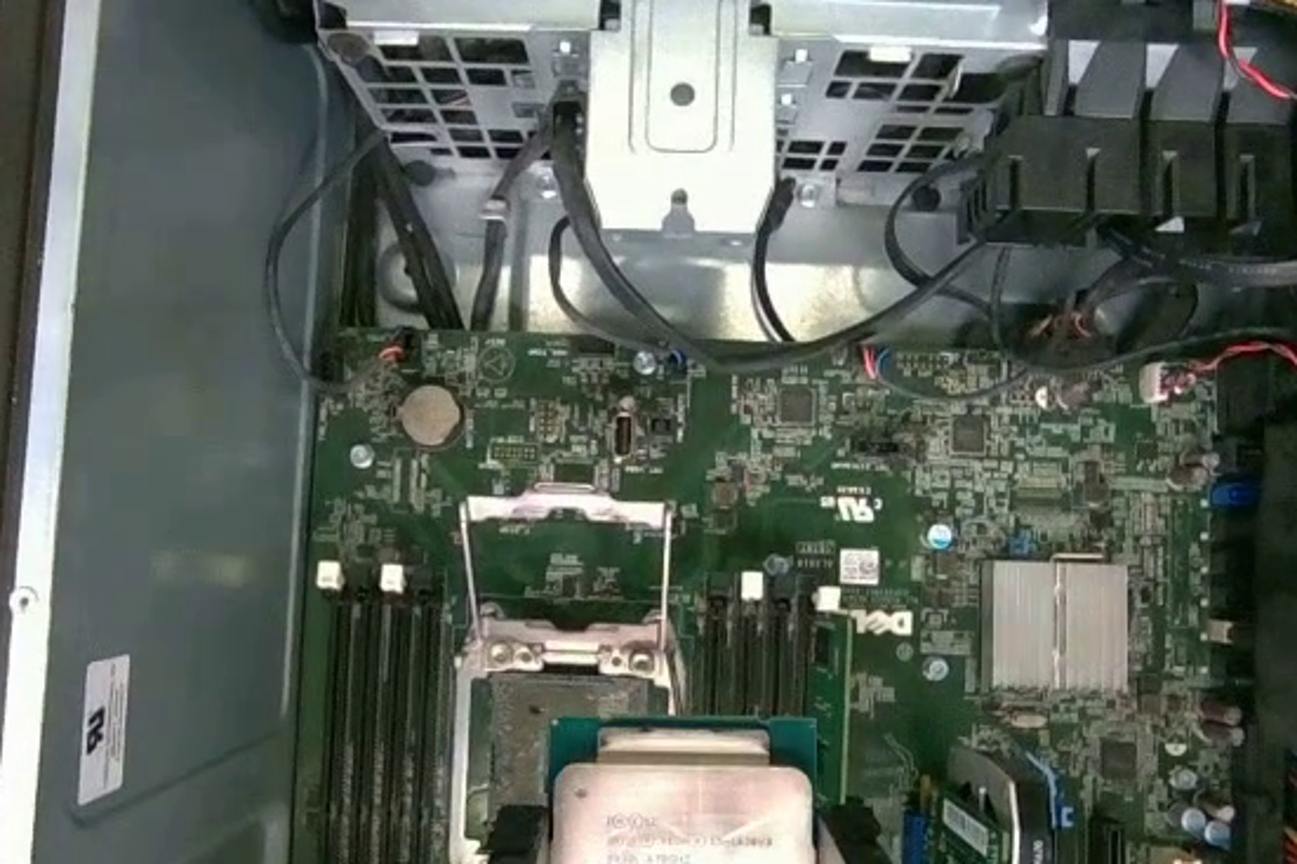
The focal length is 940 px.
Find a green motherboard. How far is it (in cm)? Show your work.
Location: (843, 507)
Edges: (304, 636), (1204, 636)
Apparent size = 1204 - 304 = 900 px
True size ≈ 29.9 cm
Depth = focal length × true size / apparent size = 940 × 29.9 / 900 = 31.2 cm
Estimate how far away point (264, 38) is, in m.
0.268
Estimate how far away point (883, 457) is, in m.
0.313
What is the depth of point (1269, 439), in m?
0.283
